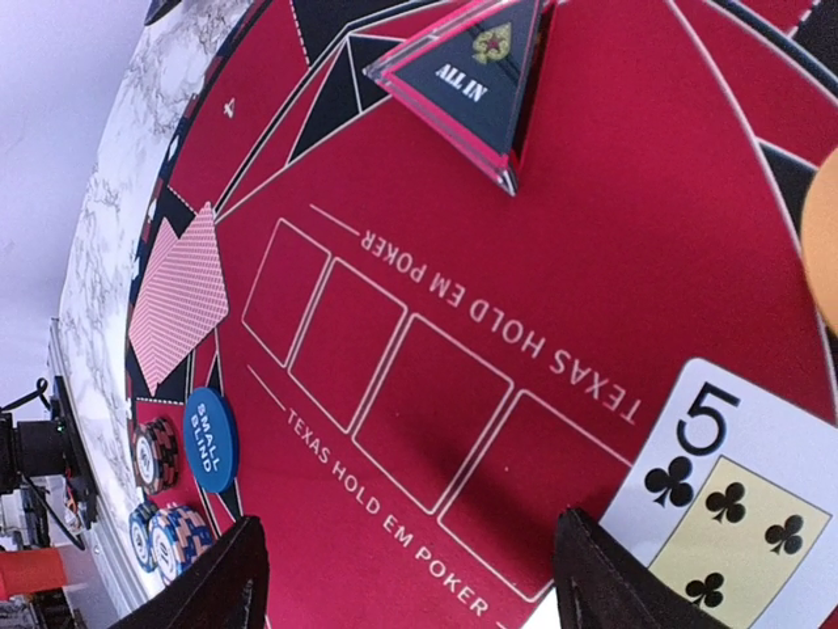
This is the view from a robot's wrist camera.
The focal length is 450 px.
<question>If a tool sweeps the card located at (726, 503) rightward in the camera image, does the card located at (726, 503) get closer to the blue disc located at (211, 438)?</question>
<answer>no</answer>
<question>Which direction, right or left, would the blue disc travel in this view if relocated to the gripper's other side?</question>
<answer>right</answer>
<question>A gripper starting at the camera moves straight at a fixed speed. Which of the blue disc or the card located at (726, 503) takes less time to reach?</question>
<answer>the card</answer>
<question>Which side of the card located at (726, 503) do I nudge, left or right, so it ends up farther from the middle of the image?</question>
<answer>left</answer>
